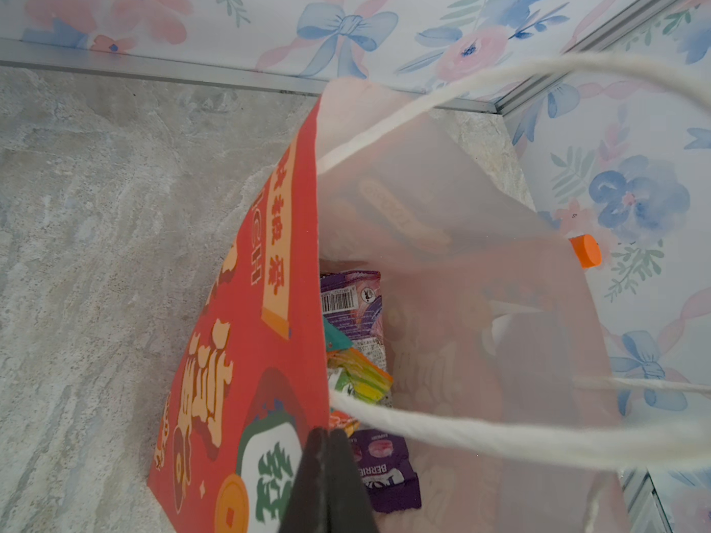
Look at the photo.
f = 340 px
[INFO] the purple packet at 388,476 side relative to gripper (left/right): Right
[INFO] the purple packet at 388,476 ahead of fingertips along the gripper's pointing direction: 84 millimetres
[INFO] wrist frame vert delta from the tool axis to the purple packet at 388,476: 150 millimetres down
